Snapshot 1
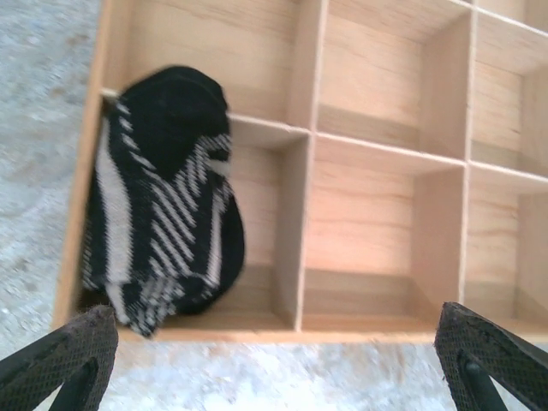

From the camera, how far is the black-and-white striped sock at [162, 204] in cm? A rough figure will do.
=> 15
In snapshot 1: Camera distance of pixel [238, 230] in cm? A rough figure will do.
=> 20
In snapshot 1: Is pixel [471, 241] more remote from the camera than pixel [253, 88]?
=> Yes
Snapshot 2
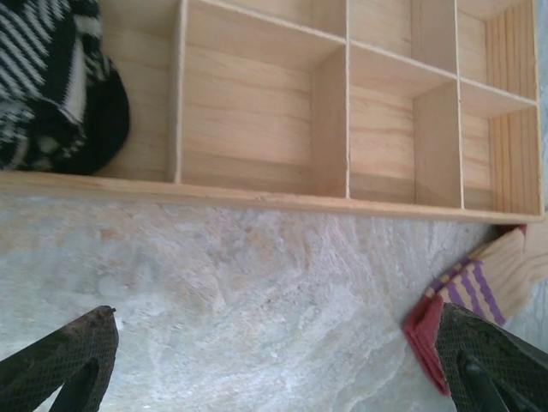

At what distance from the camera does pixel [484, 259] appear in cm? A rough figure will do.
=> 32
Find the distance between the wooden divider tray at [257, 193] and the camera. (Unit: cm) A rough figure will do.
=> 19
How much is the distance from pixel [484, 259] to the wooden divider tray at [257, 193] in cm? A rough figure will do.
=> 25
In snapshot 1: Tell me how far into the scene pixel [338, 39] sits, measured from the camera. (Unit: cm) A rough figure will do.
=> 24
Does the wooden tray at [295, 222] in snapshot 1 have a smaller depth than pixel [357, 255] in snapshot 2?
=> Yes
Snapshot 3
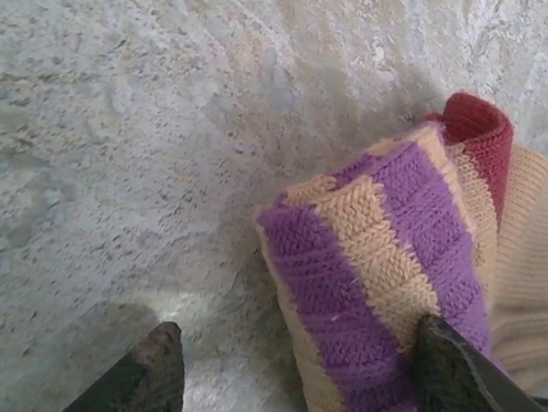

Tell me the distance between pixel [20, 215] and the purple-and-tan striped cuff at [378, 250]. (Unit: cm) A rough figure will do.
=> 6
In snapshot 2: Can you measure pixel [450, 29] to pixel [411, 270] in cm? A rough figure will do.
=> 21
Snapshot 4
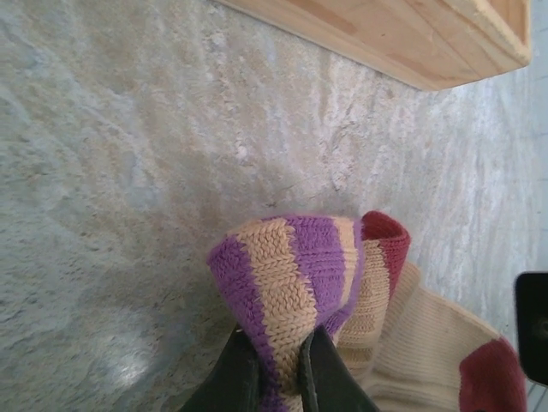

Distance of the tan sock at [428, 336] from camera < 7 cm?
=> No
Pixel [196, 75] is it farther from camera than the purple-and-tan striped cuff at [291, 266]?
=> Yes
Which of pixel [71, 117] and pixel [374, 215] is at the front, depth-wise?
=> pixel [71, 117]
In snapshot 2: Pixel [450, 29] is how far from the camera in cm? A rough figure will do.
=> 28
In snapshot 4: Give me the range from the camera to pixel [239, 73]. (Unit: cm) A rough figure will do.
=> 11
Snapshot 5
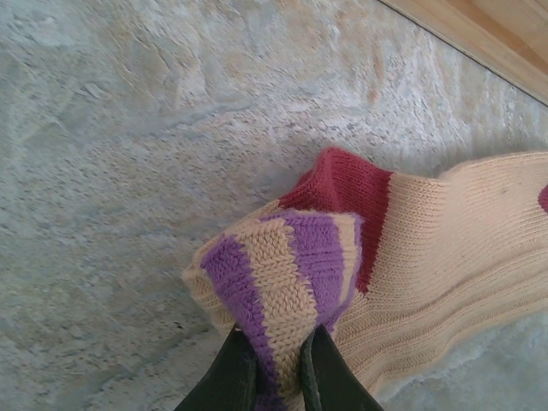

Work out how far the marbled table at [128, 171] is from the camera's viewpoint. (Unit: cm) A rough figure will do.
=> 10
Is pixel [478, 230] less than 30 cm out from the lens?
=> Yes
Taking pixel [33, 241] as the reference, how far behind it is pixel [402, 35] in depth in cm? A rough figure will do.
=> 5
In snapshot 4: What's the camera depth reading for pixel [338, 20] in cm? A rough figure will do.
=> 11
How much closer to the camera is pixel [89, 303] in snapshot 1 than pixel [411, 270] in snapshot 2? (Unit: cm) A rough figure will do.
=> 14
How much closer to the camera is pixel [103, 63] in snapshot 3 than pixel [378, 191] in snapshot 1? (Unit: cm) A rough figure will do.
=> 16
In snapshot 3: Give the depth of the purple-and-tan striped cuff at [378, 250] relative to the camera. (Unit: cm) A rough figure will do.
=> 9
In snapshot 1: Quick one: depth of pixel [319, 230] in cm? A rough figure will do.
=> 23
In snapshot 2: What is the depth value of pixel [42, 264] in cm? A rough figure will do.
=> 19
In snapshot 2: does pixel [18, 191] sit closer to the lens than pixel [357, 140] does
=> Yes
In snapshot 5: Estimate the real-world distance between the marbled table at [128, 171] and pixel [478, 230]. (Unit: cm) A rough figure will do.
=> 14
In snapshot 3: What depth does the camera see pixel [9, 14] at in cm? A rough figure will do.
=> 8
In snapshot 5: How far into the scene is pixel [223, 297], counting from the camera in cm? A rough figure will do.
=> 8
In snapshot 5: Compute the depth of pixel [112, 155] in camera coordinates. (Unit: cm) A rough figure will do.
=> 10
